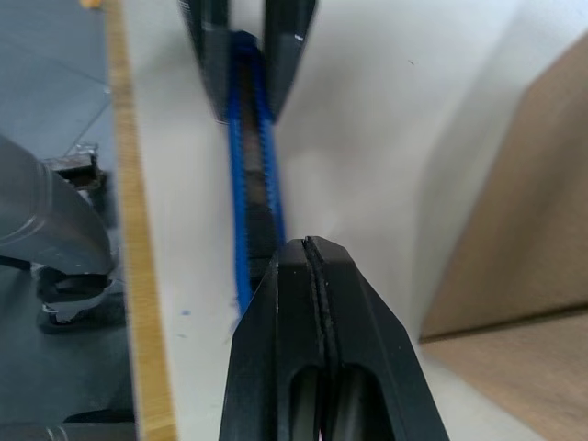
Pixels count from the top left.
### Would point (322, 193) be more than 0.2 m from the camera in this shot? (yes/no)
no

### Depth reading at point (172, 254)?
0.109 m

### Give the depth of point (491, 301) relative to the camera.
0.089 m

